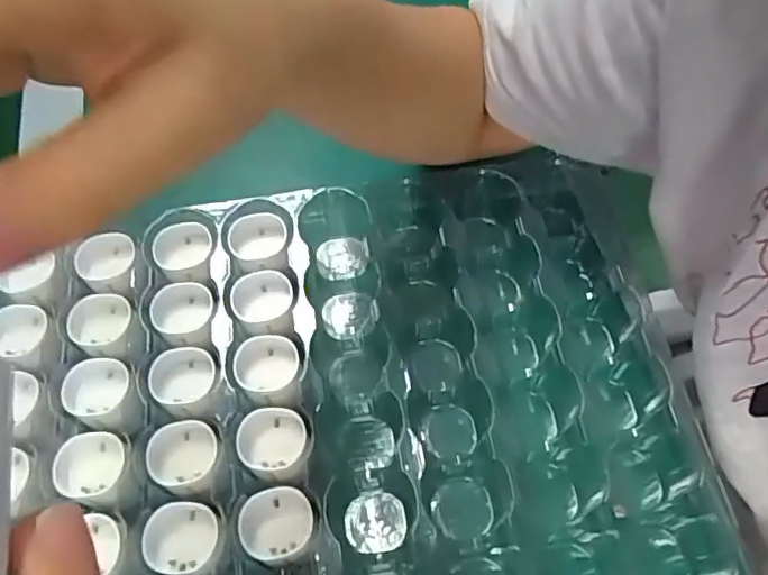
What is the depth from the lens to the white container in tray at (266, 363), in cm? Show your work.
Edge pixels: (232, 364), (300, 364)
Actual span across the line of sight ≈ 3.3 cm
Apparent span = 300 - 232 = 68 px
Focal length ≈ 650 px
Distance = focal length × actual span / apparent span = 650 × 3.3 / 68 = 31.5 cm
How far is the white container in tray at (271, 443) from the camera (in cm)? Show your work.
Edge pixels: (235, 439), (307, 439)
Actual span across the line of sight ≈ 3.3 cm
Apparent span = 307 - 235 = 72 px
Distance = focal length × actual span / apparent span = 650 × 3.3 / 72 = 29.8 cm
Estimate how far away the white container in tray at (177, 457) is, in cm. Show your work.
Edge pixels: (145, 454), (217, 454)
Actual span across the line of sight ≈ 3.3 cm
Apparent span = 217 - 145 = 72 px
Distance = focal length × actual span / apparent span = 650 × 3.3 / 72 = 29.8 cm
